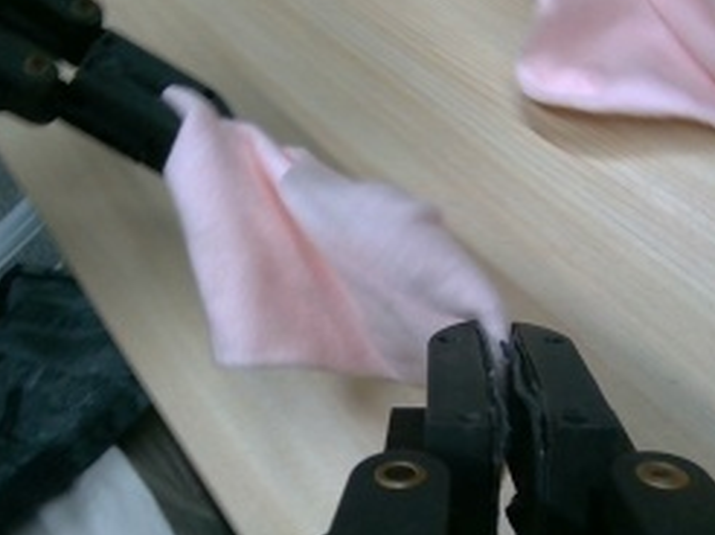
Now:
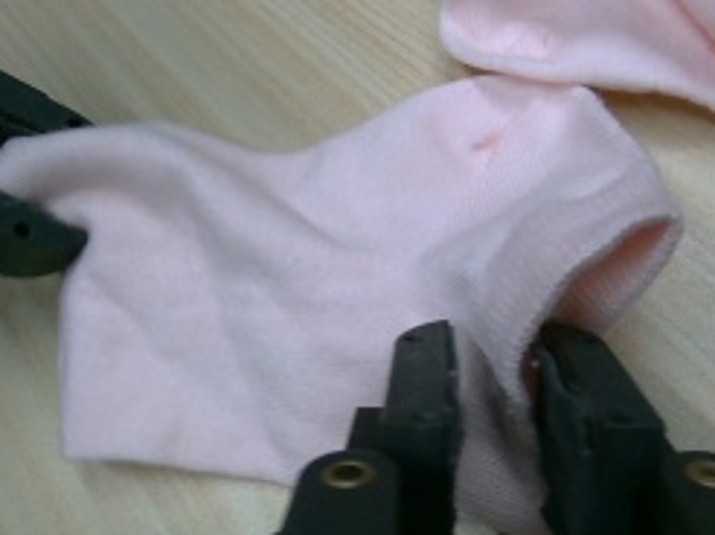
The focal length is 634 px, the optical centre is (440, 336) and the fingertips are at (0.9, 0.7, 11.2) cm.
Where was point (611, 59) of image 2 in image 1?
[641, 94]
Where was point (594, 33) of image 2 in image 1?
[628, 74]
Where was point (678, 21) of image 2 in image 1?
[688, 63]
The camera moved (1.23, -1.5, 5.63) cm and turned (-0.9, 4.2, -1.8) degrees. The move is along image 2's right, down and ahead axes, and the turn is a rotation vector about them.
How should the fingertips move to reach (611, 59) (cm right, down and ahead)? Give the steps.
Same point in image 1: (641, 94)
Lens distortion: small
Corrected for the turn = (641, 94) rotated by (0.9, -4.2, 1.8) degrees = (599, 93)
Parallax in y = 93 - 59 = 34 px
Pixels from centre = 93 - 336 = -243 px
Depth = (focal length · move down - pixels from centre · move ahead) / parallax = (634 · (-1.5) - (-243) · 5.63) / 34 = (-951 - (-1368.09)) / 34 = 417.09 / 34 = 12.3 cm
Right of the camera = (x - centre x) · depth / focal length = (611 - 440) · 12.3 / 634 = 3.3 cm
Down from the camera = (y - centre y) · depth / focal length = (59 - 336) · 12.3 / 634 = -5.4 cm
From the fingertips = (right, down, depth) - fingertips = (3.3, -5.4, 12.3) - (0.9, 0.7, 11.2) = (2.4, -6.1, 1.1) cm
Between the fingers? no
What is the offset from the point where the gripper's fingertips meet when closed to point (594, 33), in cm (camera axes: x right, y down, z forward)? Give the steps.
Same point in image 1: (628, 74)
Lens distortion: small
Corrected for the turn = (628, 74) rotated by (0.9, -4.2, 1.8) degrees = (588, 73)
Parallax in y = 73 - 33 = 40 px
Pixels from centre = 73 - 336 = -263 px
Depth = (focal length · move down - pixels from centre · move ahead) / parallax = (634 · (-1.5) - (-263) · 5.63) / 40 = (-951 - (-1480.69)) / 40 = 529.69 / 40 = 13.2 cm
Right of the camera = (x - centre x) · depth / focal length = (594 - 440) · 13.2 / 634 = 3.2 cm
Down from the camera = (y - centre y) · depth / focal length = (33 - 336) · 13.2 / 634 = -6.3 cm
From the fingertips = (right, down, depth) - fingertips = (3.2, -6.3, 13.2) - (0.9, 0.7, 11.2) = (2.3, -7.0, 2.0) cm
Between the fingers? no
